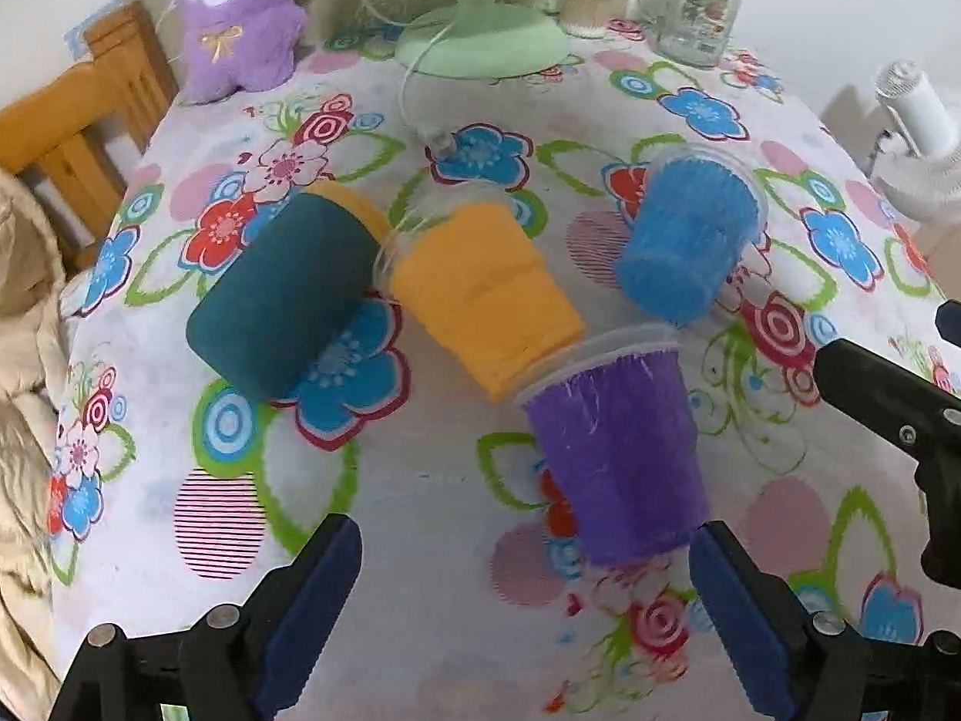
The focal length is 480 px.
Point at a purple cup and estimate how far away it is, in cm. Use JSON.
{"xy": [614, 448], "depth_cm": 16.2}
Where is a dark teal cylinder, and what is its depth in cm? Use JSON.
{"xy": [287, 294], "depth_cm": 19.5}
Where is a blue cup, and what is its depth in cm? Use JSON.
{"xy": [691, 247], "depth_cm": 21.1}
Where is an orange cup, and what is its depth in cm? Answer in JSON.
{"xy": [487, 298], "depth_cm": 18.8}
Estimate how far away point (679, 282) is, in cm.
21.9
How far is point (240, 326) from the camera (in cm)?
18.4
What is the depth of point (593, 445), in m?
0.16
